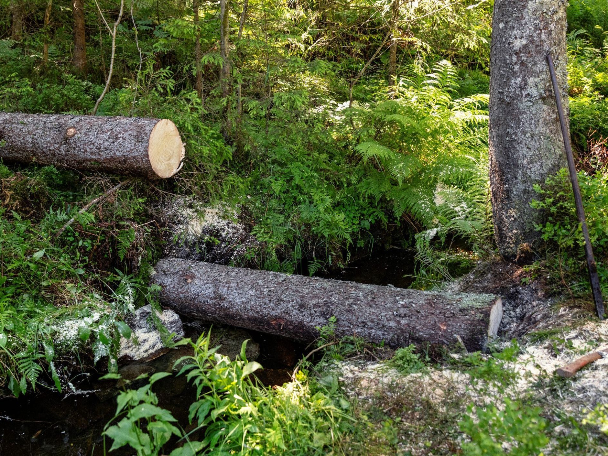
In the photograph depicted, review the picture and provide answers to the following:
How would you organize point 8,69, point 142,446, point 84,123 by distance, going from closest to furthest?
point 142,446 → point 84,123 → point 8,69

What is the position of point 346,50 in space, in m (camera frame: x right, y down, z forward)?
(0.77, -3.26, 8.10)

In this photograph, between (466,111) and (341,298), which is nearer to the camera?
(341,298)

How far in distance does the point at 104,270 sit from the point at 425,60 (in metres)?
5.95

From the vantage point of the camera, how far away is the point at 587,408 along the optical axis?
240 cm

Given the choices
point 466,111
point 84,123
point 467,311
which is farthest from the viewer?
point 466,111

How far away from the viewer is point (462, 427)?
2180 mm

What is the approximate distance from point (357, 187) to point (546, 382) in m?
3.30

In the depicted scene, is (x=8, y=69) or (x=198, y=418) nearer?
(x=198, y=418)

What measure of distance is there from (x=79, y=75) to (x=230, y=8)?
3.12m

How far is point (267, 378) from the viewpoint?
3841 mm

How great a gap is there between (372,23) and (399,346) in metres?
6.37

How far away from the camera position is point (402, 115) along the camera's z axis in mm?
5393

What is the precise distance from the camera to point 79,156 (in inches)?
185

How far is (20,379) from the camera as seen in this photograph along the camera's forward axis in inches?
137

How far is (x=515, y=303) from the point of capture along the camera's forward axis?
3992mm

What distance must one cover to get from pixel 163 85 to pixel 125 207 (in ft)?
10.3

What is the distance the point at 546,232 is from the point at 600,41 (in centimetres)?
594

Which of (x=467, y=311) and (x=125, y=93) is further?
(x=125, y=93)

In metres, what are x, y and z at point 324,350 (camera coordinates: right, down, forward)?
(0.17, 1.03, 3.71)

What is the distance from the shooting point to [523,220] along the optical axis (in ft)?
13.6

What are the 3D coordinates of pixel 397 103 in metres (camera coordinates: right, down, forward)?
(1.17, -1.56, 5.53)

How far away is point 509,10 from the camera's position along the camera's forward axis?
4.01 meters
